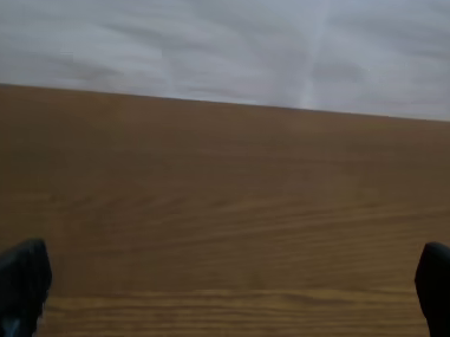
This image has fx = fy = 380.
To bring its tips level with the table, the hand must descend 19.6 centimetres.
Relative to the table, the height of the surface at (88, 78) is 2.2 centimetres.
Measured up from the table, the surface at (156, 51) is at 7.8 centimetres.
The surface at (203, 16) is 14.4 centimetres above the table.
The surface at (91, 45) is 7.7 centimetres above the table.
